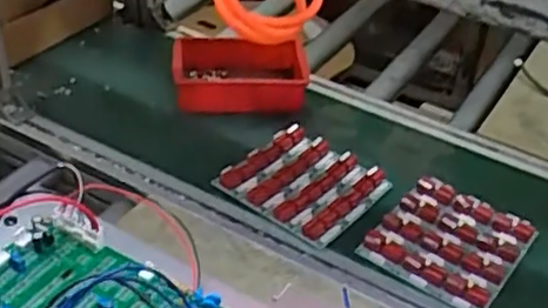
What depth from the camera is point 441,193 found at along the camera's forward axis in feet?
3.17

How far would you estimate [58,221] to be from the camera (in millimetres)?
496

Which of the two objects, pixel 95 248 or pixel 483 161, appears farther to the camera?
pixel 483 161

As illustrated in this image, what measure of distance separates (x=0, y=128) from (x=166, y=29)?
0.40 meters

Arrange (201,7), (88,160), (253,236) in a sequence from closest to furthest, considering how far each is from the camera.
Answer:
(253,236) < (88,160) < (201,7)

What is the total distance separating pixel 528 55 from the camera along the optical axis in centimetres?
129.0

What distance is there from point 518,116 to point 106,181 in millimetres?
645

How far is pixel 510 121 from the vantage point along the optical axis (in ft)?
3.79

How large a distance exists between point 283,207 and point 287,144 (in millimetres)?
133

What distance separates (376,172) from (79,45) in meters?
0.58

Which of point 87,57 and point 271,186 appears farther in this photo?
point 87,57

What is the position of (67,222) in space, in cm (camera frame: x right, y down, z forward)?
(-14.0, 4.7, 49.7)

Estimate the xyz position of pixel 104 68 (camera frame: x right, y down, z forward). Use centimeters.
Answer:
(-27.3, -13.7, 118.6)

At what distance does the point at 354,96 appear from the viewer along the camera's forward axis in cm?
121.7

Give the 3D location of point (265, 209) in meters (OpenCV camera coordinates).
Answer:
(-0.011, 0.070, 0.920)

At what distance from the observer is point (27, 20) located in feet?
3.90

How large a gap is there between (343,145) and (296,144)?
0.226ft

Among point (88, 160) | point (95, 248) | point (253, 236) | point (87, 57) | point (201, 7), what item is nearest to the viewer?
point (95, 248)

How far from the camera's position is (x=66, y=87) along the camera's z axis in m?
1.13

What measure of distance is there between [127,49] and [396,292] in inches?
25.58

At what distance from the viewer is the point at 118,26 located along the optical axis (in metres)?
1.34

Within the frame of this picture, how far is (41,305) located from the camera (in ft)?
1.51

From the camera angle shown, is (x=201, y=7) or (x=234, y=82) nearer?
(x=234, y=82)
